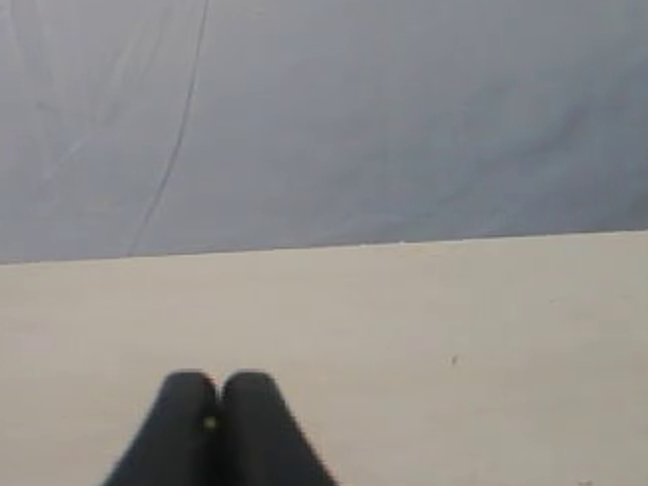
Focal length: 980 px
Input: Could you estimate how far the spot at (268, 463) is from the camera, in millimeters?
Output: Depth: 94 mm.
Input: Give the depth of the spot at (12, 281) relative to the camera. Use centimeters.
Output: It's 68.4 cm away.
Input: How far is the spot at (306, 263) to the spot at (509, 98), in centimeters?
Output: roughly 27.7 cm
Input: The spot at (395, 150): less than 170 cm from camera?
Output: yes
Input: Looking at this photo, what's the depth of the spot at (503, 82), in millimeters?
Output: About 868 mm from the camera.
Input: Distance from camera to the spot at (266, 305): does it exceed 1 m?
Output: no
